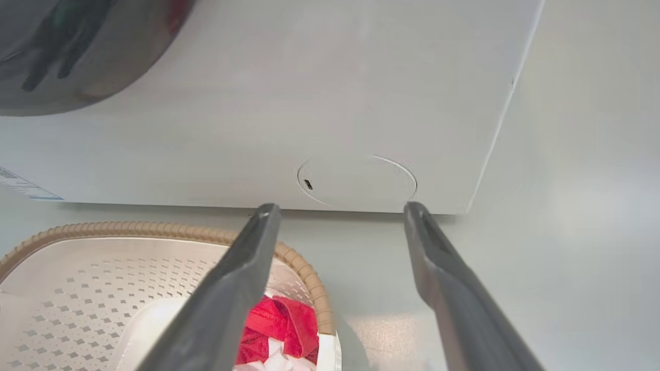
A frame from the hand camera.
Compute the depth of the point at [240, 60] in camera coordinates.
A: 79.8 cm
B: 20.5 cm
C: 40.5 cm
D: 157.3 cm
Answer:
B
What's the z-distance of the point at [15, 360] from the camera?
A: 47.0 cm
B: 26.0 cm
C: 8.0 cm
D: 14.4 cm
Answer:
B
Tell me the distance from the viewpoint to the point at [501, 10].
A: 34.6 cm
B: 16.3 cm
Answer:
B
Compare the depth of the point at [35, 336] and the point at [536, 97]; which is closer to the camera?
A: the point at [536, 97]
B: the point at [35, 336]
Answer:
B
